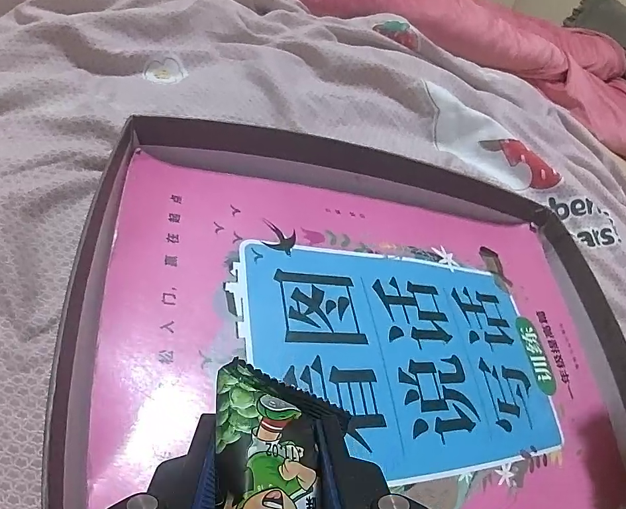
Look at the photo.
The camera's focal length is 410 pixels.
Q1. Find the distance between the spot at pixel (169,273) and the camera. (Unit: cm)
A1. I'd estimate 16.2 cm.

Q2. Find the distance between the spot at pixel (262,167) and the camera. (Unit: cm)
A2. I'd estimate 21.9 cm.

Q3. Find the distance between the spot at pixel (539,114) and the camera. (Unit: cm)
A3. I'd estimate 49.1 cm.

